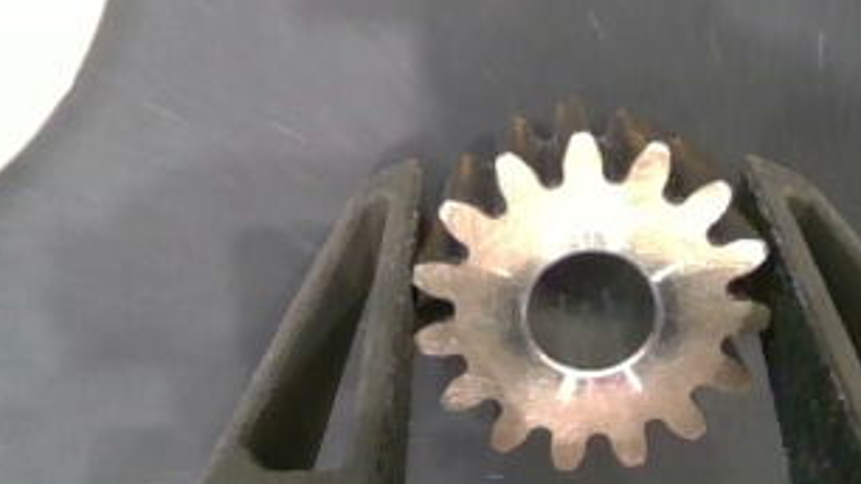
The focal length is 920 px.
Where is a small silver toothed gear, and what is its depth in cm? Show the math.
Pixel: (597, 218)
Opposite edges: (544, 430), (649, 142)
Apparent span = sqrt((649 - 544)^2 + (430 - 142)^2) = 307 px
Real span: about 3.7 cm
Distance from the camera = focal length * real span / apparent span = 920 * 3.7 / 307 = 11.1 cm
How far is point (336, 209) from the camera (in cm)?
14.2
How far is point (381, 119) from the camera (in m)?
0.14
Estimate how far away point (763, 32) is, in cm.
12.9
